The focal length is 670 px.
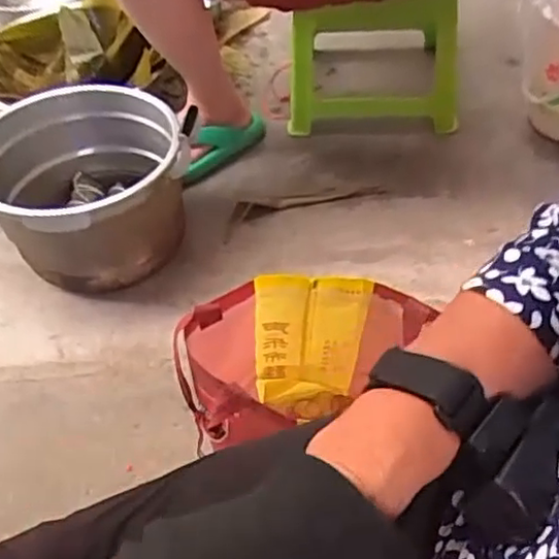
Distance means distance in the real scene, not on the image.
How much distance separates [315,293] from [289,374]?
185 mm

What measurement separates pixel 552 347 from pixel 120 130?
102.6 centimetres

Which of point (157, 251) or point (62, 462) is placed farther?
point (157, 251)

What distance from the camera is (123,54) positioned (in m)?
1.31

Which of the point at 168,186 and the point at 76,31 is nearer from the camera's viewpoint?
the point at 168,186

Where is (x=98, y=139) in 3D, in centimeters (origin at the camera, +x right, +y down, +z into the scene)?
(-30.6, -23.3, 121.8)

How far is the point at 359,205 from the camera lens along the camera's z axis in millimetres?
1225

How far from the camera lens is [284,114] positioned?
1427 millimetres

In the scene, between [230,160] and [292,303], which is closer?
[292,303]

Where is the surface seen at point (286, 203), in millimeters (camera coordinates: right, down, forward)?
(14, -133, 1241)

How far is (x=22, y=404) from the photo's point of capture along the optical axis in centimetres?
100.3

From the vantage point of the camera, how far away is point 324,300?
28.96 inches

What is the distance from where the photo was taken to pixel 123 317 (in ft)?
3.64

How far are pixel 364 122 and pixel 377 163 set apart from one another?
9.1cm

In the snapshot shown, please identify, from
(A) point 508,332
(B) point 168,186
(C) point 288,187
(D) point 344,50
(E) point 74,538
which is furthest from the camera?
(D) point 344,50

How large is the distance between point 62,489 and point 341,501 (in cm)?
75.6

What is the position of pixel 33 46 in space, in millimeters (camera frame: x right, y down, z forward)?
(-488, -458, 1466)

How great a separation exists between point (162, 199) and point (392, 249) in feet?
1.26

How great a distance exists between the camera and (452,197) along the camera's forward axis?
1.21 m

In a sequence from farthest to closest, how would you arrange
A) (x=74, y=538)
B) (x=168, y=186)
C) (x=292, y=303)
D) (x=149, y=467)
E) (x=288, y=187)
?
(x=288, y=187)
(x=168, y=186)
(x=149, y=467)
(x=292, y=303)
(x=74, y=538)

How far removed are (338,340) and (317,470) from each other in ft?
1.74

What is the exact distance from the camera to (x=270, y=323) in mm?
782

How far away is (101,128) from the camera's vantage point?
1205mm
